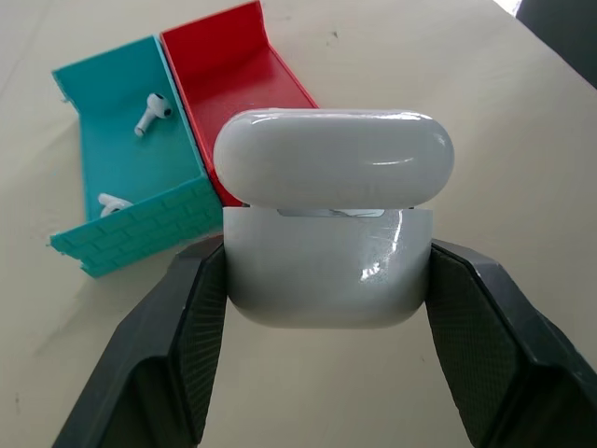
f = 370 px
Prompt: Would the glossy white case @ (326, 253) make it through a 60 millimetres-wide passage?
Response: yes

Prompt: Give the true size of the glossy white case @ (326, 253) along its longest axis. Use mm.
Response: 48 millimetres, roughly.

Prompt: What depth would a depth sensor at the camera report for the glossy white case @ (326, 253) in mm?
Response: Around 83 millimetres.

